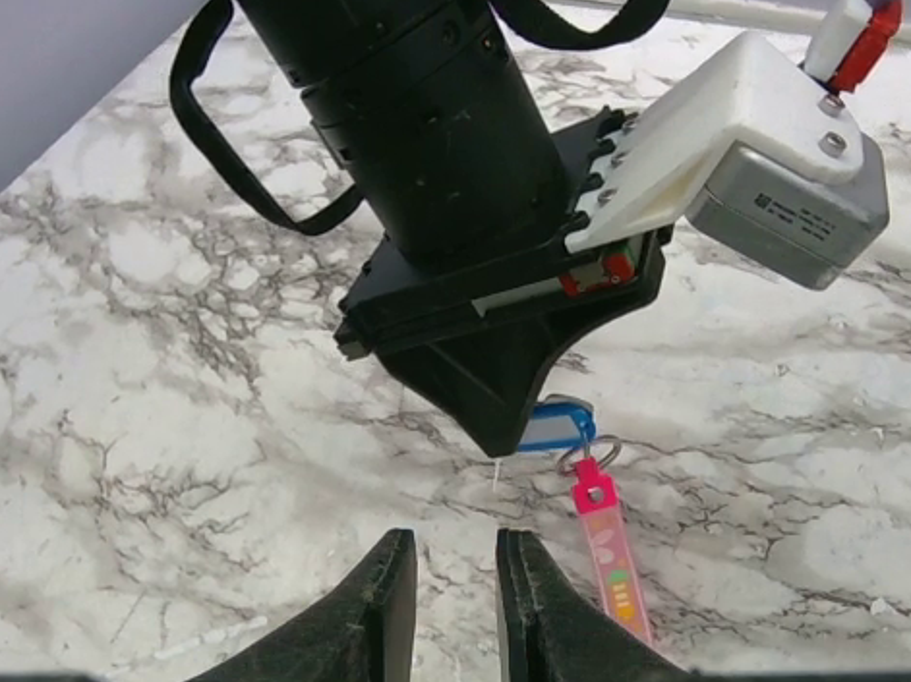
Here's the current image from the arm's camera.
Input: The pink tag seen at column 596, row 503 is how far from the tiny blue-headed key seen at column 561, row 422 (cm)? Roughly is fine.
Output: 5
